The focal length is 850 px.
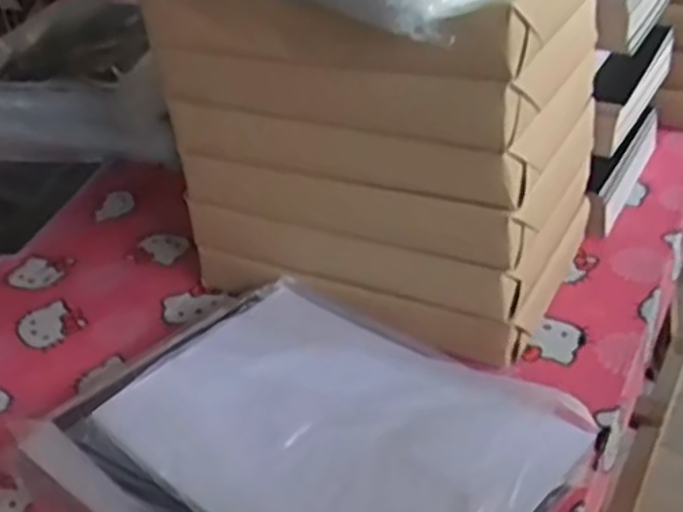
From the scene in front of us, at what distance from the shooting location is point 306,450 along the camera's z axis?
2.408 feet

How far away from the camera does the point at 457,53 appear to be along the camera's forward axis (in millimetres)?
680

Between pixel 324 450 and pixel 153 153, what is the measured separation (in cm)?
76.6

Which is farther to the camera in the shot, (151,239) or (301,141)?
(151,239)

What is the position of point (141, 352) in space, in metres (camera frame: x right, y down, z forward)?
(-0.219, 0.106, 0.931)

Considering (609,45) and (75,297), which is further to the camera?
(75,297)

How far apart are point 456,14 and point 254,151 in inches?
12.06

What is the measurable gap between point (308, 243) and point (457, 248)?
0.593 feet

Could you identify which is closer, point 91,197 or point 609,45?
point 609,45

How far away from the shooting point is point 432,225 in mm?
823

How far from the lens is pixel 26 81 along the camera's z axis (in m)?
1.32

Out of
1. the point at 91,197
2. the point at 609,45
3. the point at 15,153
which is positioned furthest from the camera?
the point at 15,153

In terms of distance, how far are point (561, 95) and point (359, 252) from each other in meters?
0.27

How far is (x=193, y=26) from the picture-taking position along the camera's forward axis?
2.674 feet

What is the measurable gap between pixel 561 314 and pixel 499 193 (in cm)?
23.4

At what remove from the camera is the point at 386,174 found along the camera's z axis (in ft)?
2.70

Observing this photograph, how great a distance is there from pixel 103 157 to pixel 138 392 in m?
0.67

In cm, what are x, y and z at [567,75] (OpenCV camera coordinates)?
(23.1, -18.5, 86.6)

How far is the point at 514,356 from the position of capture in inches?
33.53

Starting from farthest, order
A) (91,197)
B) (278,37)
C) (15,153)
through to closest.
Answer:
(15,153) → (91,197) → (278,37)

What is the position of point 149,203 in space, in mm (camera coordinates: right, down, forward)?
(-284, -77, 1258)

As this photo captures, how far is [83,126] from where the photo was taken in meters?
1.35

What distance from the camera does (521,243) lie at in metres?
0.78
